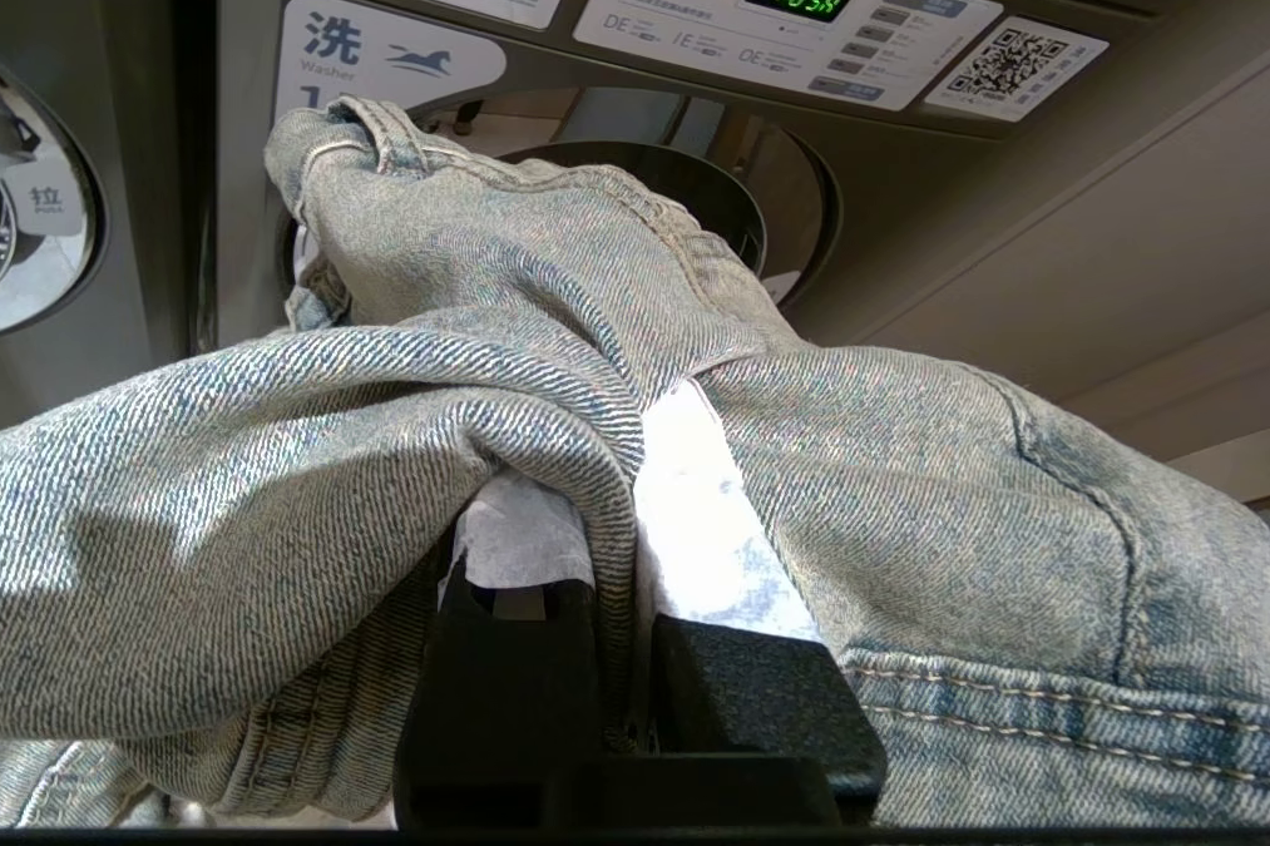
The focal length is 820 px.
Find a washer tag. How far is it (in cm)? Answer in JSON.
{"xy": [391, 60], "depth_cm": 56.3}
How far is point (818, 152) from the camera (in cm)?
68.5
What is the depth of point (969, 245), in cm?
85.6
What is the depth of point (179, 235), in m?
0.799
